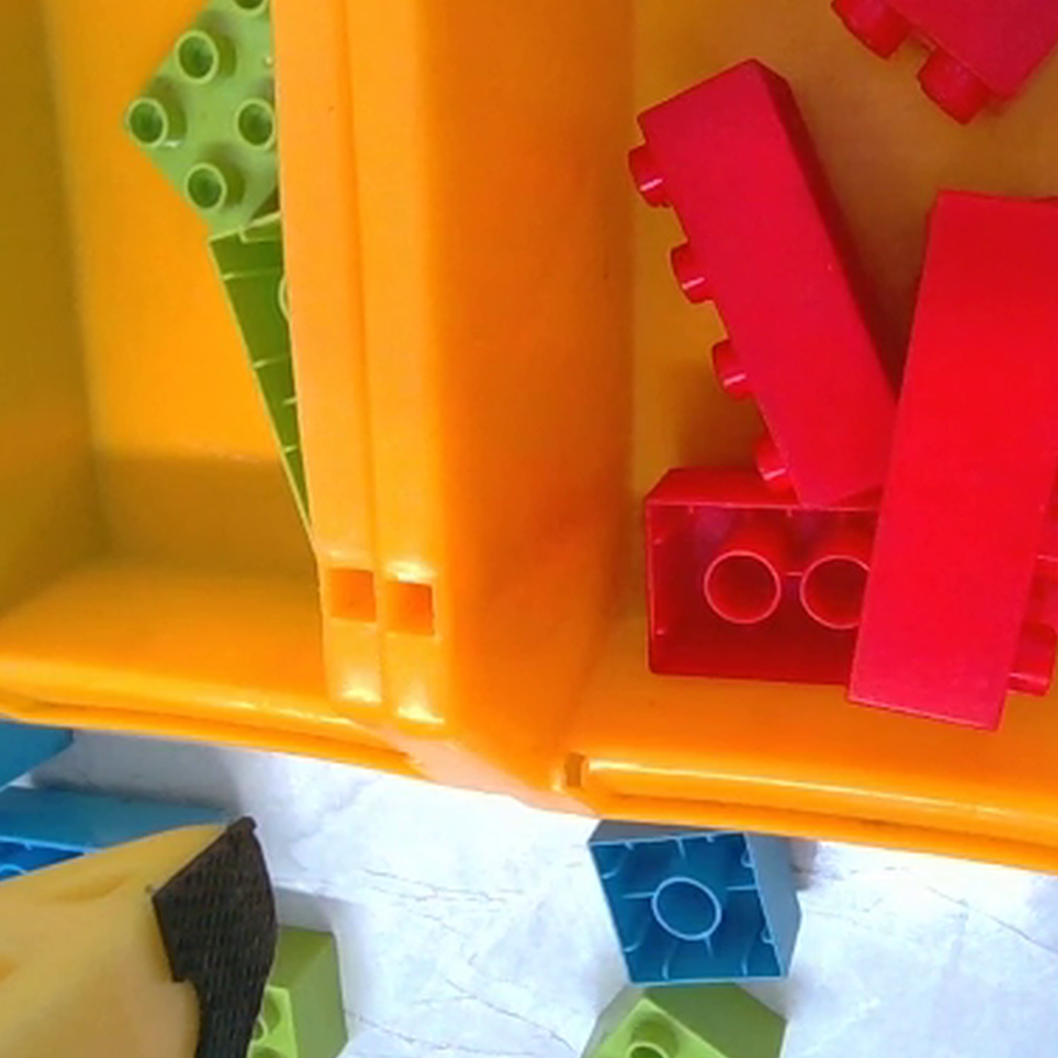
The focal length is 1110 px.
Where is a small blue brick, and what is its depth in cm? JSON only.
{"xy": [686, 902], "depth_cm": 20.9}
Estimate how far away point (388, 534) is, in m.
0.14
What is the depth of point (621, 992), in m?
0.24
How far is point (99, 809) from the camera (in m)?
0.25
